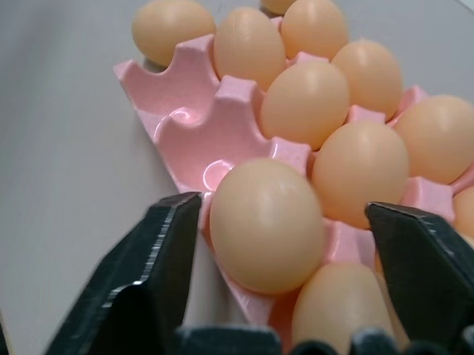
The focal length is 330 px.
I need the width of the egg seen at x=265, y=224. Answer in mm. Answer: 37
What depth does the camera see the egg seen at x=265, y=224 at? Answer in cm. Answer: 10.1
